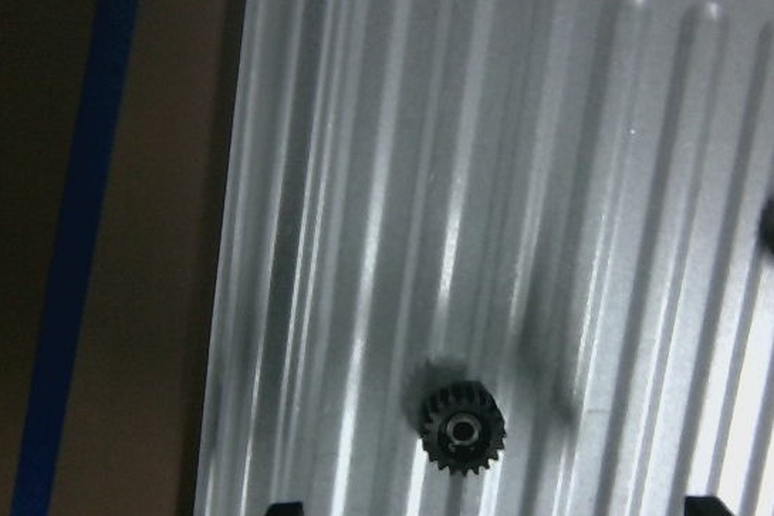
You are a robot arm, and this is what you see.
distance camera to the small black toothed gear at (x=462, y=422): 7 inches
